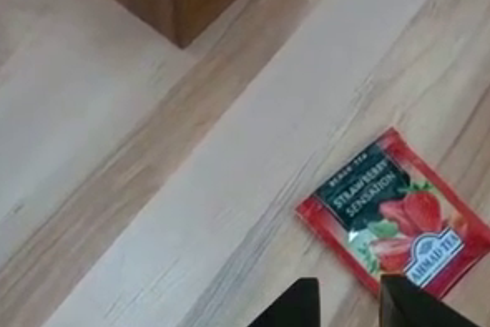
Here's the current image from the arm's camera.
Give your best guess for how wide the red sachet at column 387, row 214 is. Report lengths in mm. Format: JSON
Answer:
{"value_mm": 74}
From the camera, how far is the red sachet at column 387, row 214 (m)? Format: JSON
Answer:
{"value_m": 0.251}
